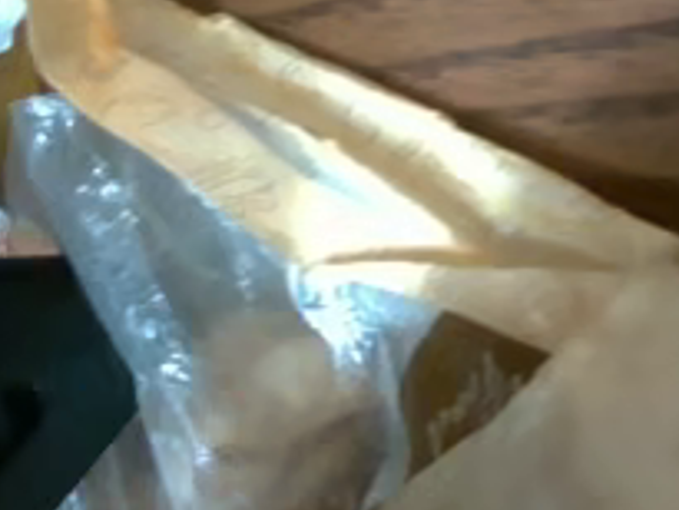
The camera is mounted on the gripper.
Point 534,134 appears at a camera distance of 9.4 centimetres.
Between point 48,230 and point 511,210, the one lying at greater depth is point 48,230.
Along the camera's viewing axis, point 568,448 is 7.9 centimetres out.
The distance from the camera to point 442,226 is 9.2 centimetres.
The photo places point 564,110 at a depth of 9.0 centimetres.
